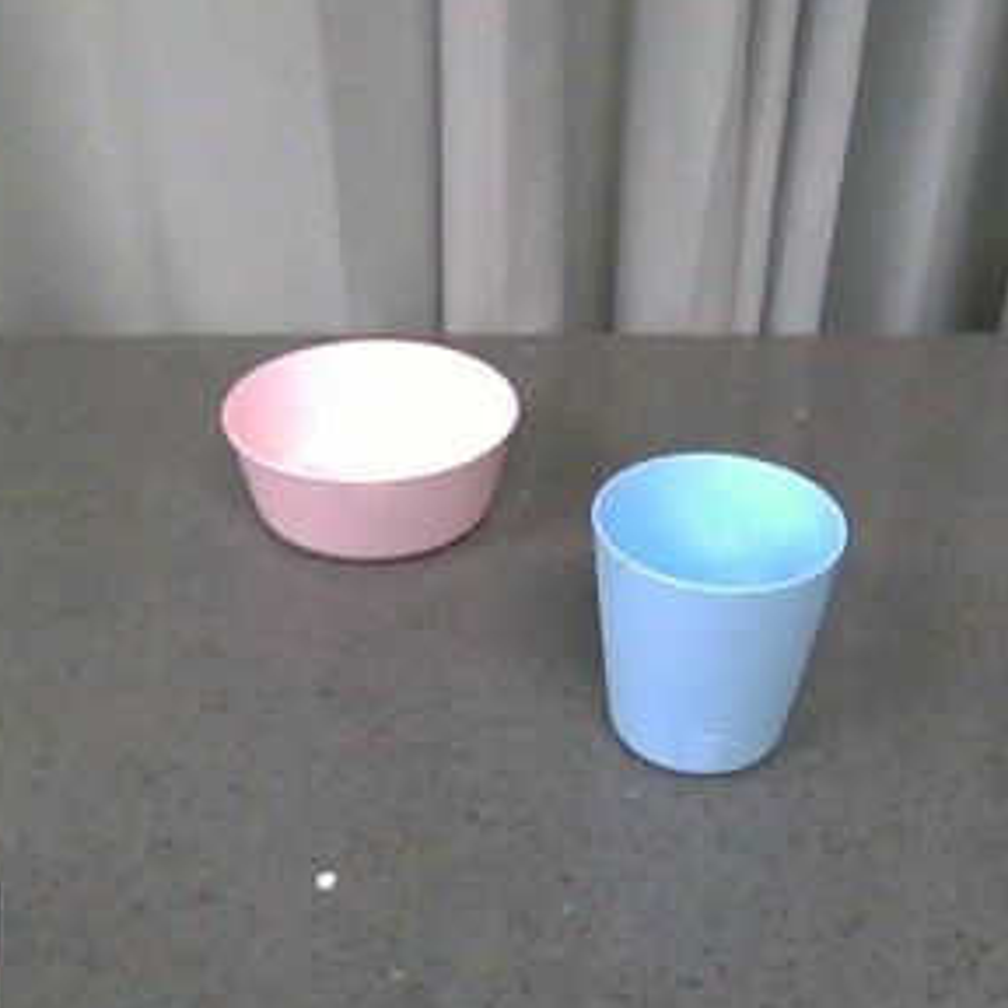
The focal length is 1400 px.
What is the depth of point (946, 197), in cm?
71.6
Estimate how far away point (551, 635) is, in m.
0.528
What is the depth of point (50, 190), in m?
0.738
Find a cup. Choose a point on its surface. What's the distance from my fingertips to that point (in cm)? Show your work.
Where the fingertips would meet: at (562, 875), depth ≈ 10.0 cm
Cup: at (719, 547), depth ≈ 47.3 cm
Forward = object depth - fingertip depth = 47.3 - 10.0 = 37.3 cm
Right of the fingertips ≈ 8.2 cm
Down from the fingertips ≈ -2.8 cm
Straight-line distance = √(forward² + right² + down²) = √(37.3² + 8.2² + (-2.8)²) = 38.3 cm
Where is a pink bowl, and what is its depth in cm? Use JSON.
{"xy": [369, 442], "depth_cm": 63.9}
